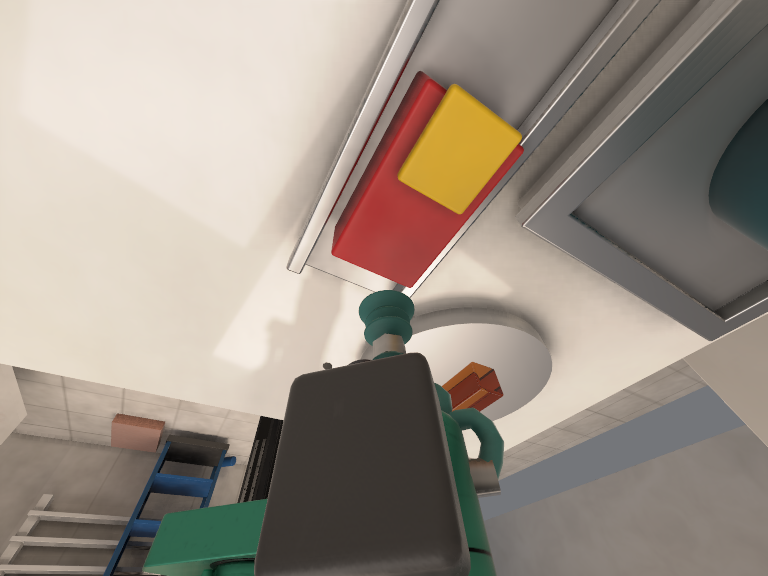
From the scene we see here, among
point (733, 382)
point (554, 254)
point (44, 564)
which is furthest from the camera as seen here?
point (44, 564)

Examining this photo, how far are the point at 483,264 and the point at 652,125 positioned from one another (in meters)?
0.11

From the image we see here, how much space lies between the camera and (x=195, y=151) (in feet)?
0.54

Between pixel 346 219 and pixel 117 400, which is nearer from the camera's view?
pixel 346 219

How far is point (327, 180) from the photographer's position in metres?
0.15

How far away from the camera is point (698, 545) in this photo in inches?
100.80

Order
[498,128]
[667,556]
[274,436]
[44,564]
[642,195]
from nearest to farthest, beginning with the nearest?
[498,128], [642,195], [274,436], [44,564], [667,556]

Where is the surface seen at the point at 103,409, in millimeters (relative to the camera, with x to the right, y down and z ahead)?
(-1786, 774, 1931)

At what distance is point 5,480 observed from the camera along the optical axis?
191.2cm

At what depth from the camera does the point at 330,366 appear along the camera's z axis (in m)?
0.07

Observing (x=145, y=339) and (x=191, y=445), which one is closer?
(x=145, y=339)

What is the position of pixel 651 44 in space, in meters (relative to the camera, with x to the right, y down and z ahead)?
(0.127, -0.115, 0.144)

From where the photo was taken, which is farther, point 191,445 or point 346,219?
point 191,445

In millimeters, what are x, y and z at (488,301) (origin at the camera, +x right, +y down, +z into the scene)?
(86, 11, 250)

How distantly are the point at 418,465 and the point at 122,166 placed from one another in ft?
0.70

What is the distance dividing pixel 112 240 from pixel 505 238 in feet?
0.86

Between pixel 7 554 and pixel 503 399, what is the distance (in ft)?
9.57

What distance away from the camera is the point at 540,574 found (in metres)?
3.49

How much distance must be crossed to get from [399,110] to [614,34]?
0.293 feet

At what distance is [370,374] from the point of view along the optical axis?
0.06 meters

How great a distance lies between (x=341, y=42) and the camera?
0.14 metres

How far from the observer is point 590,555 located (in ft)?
10.37

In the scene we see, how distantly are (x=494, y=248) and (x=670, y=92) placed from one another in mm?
111
